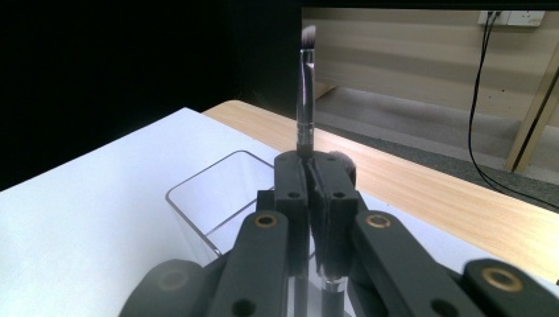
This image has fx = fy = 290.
Q: depth of the surface at (400,32)
A: Approximately 46.4 inches.
Q: Estimate the distance from the camera to the surface at (409,33).
A: Approximately 45.6 inches.
Q: Which object has the greater depth, the surface at (127,68) or the surface at (143,153)?
A: The surface at (127,68).
Q: Which object, the surface at (558,202) or the surface at (111,97), has more distance to the camera?
A: The surface at (558,202).
